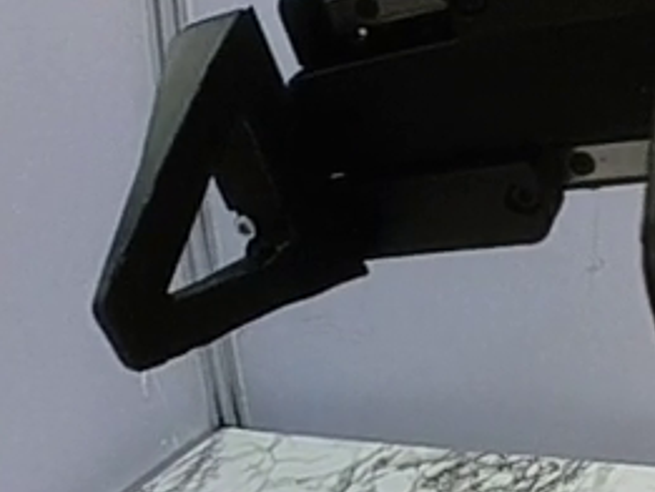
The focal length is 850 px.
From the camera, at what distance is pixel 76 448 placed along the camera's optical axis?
0.812m

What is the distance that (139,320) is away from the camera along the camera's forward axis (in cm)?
14.3

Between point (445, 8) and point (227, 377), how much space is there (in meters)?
0.868

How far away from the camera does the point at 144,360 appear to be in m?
0.143

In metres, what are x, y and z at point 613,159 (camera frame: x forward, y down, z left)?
(0.168, -0.019, -0.058)

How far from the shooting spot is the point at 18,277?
30.25 inches

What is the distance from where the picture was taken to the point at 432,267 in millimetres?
838

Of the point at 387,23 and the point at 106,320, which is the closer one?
the point at 106,320

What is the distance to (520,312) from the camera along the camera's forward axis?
0.797m

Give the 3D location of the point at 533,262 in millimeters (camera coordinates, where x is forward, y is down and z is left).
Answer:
(781, 14, -193)

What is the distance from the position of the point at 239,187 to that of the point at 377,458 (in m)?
0.674

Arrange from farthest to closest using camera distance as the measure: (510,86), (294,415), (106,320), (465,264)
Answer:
(294,415) > (465,264) > (510,86) > (106,320)

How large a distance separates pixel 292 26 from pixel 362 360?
737mm

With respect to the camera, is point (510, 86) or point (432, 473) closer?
point (510, 86)

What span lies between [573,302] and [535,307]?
0.124 feet

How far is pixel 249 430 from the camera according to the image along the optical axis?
0.931 m

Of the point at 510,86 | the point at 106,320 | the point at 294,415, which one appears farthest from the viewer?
the point at 294,415

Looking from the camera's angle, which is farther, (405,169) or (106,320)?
(405,169)

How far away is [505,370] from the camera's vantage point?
2.684 ft

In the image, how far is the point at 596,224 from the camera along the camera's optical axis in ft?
2.426

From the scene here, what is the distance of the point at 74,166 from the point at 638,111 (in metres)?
0.742

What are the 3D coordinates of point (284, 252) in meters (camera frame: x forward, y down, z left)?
(0.178, 0.001, 0.009)

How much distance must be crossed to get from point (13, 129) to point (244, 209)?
650mm
